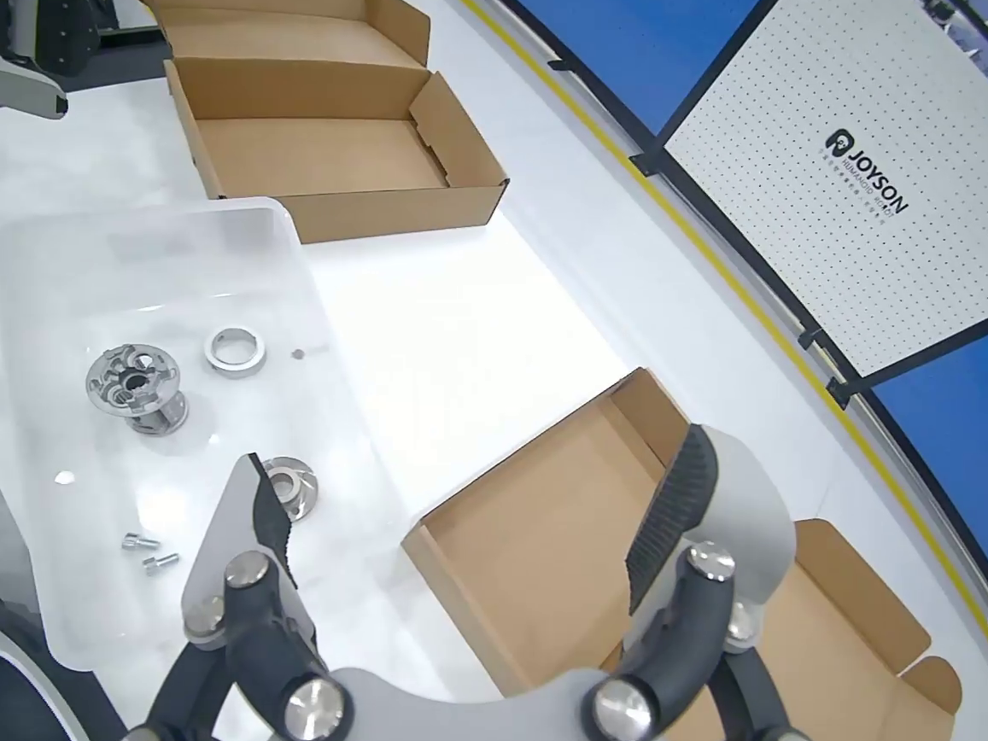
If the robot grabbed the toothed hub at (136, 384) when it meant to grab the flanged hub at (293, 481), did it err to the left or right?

Left

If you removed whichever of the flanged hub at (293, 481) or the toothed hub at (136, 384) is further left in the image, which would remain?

The flanged hub

